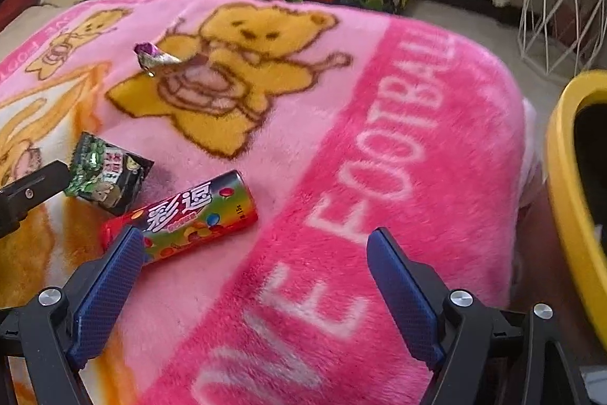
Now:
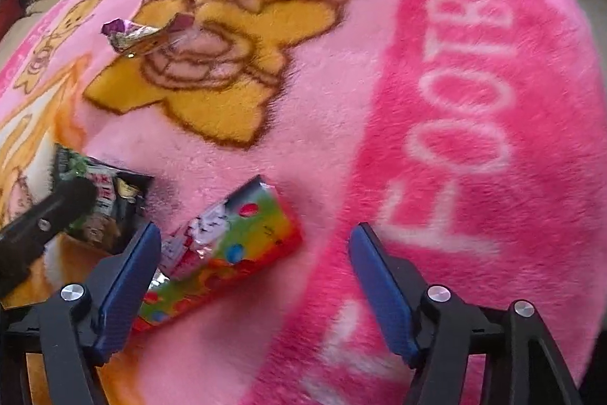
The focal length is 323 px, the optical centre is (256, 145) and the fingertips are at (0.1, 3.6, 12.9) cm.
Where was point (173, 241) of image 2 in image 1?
[168, 204]
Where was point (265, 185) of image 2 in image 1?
[240, 178]
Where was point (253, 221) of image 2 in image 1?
[228, 200]
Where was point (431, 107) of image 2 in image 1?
[361, 152]
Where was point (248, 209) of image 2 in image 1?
[226, 191]
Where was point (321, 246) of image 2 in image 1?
[268, 226]
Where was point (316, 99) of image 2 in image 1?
[284, 135]
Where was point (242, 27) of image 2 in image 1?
[241, 74]
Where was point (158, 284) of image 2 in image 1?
[152, 233]
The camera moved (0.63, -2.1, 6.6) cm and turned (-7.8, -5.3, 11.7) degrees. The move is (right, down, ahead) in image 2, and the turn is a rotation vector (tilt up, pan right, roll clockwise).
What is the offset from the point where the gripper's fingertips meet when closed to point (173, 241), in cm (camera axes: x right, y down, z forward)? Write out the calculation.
Match in image 1: (168, 204)
Lens distortion: small
With the camera's turn undone = (168, 204) rotated by (7.8, 5.3, -11.7) degrees = (209, 172)
Parallax in y = 172 - 241 = -69 px
Pixels from centre = 172 - 145 = 27 px
Depth = (focal length · move down - pixels from centre · move ahead) / parallax = (323 · (-2.1) - 27 · 6.6) / (-69) = (-678.3 - 178.2) / (-69) = -856.5 / (-69) = 12.4 cm
Right of the camera ≈ -3.3 cm
Down from the camera ≈ 3.9 cm
From the fingertips = (right, down, depth) - fingertips = (-3.3, 3.9, 12.4) - (0.1, 3.6, 12.9) = (-3.4, 0.3, -0.5) cm
Would closing now pinch that exact spot? maybe
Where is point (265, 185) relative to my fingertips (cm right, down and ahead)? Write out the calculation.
Match in image 1: (240, 178)
Lens distortion: small
With the camera's turn undone = (240, 178) rotated by (7.8, 5.3, -11.7) degrees = (272, 134)
Parallax in y = 134 - 185 = -51 px
Pixels from centre = 134 - 145 = -11 px
Depth = (focal length · move down - pixels from centre · move ahead) / parallax = (323 · (-2.1) - (-11) · 6.6) / (-51) = (-678.3 - (-72.6)) / (-51) = -605.7 / (-51) = 11.9 cm
Right of the camera = (x - centre x) · depth / focal length = (265 - 256) · 11.9 / 323 = 0.3 cm
Down from the camera = (y - centre y) · depth / focal length = (185 - 145) · 11.9 / 323 = 1.5 cm
From the fingertips = (right, down, depth) - fingertips = (0.3, 1.5, 11.9) - (0.1, 3.6, 12.9) = (0.2, -2.1, -1.0) cm
Would closing now pinch that exact spot? no
